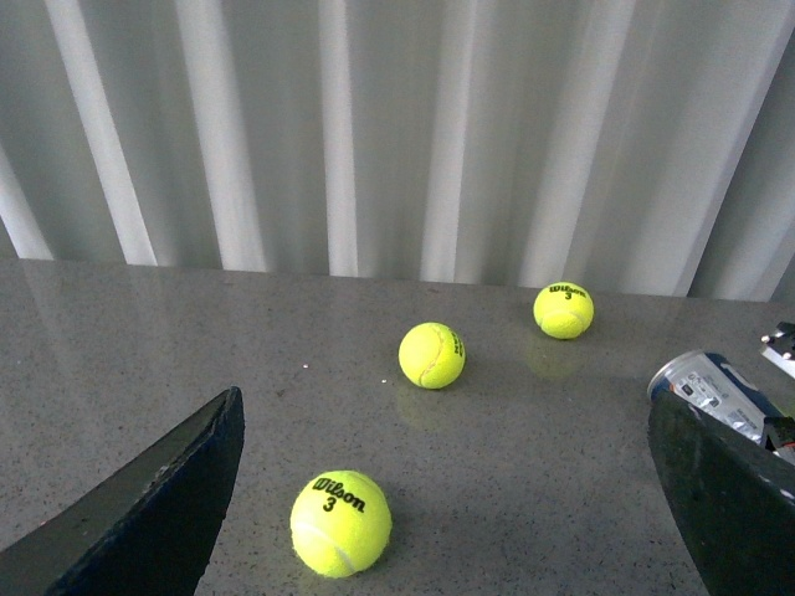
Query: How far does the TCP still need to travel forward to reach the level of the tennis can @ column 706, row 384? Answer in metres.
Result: 0.197
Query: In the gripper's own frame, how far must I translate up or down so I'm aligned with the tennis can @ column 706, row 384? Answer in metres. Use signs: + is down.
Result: 0.155
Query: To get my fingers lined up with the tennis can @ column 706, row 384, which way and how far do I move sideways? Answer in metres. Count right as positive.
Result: 0.212
